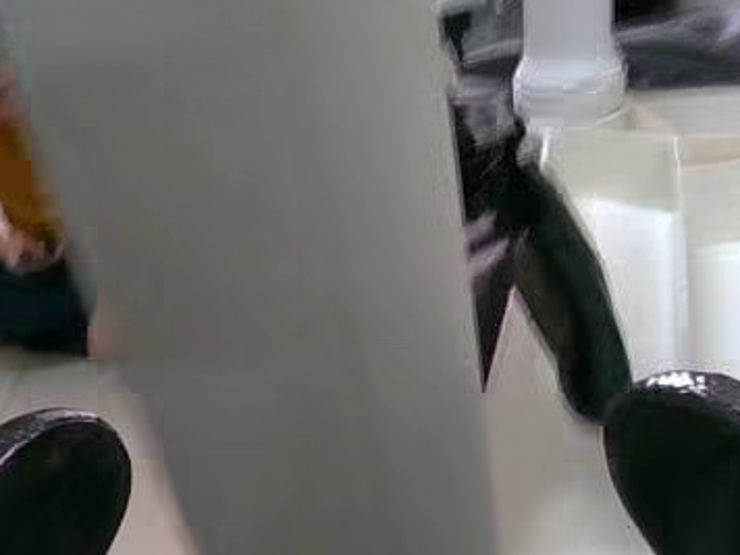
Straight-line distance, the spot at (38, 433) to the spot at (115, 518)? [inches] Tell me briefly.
The distance of the spot at (38, 433) from the spot at (115, 518) is about 0.8 in.
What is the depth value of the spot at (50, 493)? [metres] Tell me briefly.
Measured from the camera, the spot at (50, 493) is 0.082 m away.
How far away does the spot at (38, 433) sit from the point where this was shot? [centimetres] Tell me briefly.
The spot at (38, 433) is at a depth of 8.3 cm.
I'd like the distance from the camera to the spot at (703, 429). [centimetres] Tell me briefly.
The distance from the camera to the spot at (703, 429) is 8.5 cm.
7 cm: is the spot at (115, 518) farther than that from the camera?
yes
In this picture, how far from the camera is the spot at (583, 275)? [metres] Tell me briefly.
The spot at (583, 275) lies at roughly 0.226 m from the camera.
